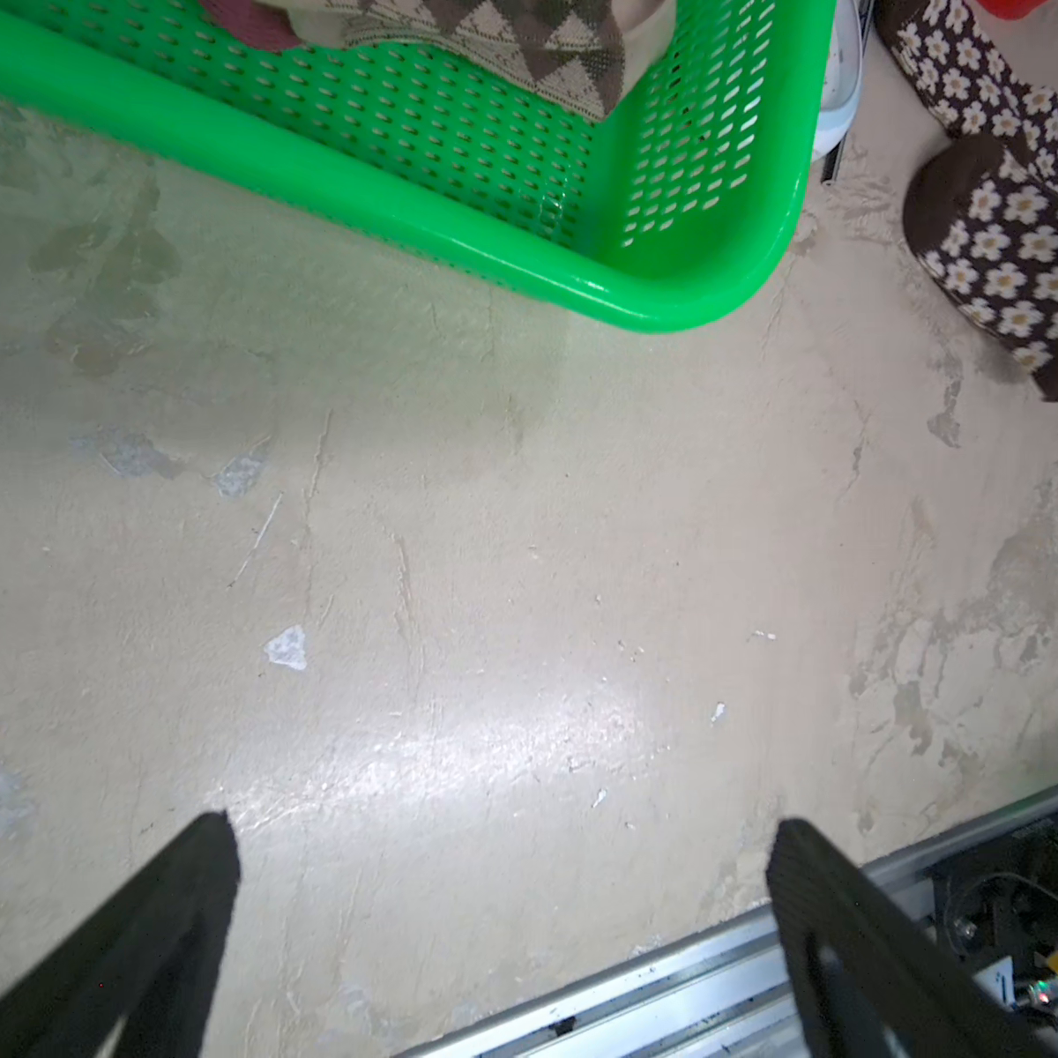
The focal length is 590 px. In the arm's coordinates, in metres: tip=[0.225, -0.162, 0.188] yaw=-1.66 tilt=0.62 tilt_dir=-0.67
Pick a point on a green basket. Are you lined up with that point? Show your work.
Green basket: pixel (673, 306)
Where the gripper would land if lowered straight down: (374, 655)
Error right in the picture ~ 0.080 m
Error up in the picture ~ 0.118 m
Picture right, in the arm's axes = (cos(yaw), sin(yaw)) = (cos(-1.66), sin(-1.66)) = (-0.089, -0.996)
Picture up, in the arm's axes = (-sin(yaw), cos(yaw)) = (0.996, -0.089)
Move = error right * picture right + error up * picture up = 0.080 * (-0.089, -0.996) + 0.118 * (0.996, -0.089) = (0.110, -0.090) m
Goal = tip + move = (0.225, -0.162) + (0.110, -0.090) = (0.335, -0.252) m
Length of the move = sqrt(0.110**2 + (-0.090)**2) = 0.142 m
Lined up (within 0.02 m)? 0.142 >= 0.02, so no
